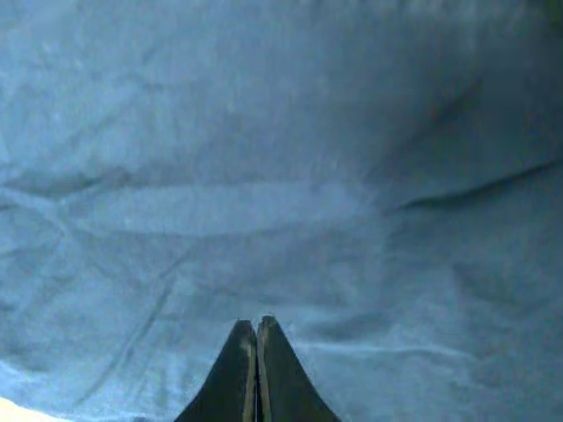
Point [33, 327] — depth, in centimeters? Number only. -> 23.9
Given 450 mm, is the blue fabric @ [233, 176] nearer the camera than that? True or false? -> true
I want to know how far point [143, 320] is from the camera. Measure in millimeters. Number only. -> 226
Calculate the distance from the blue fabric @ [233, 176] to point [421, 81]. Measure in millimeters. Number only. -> 110
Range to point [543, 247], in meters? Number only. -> 0.192
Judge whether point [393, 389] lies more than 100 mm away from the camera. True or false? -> true
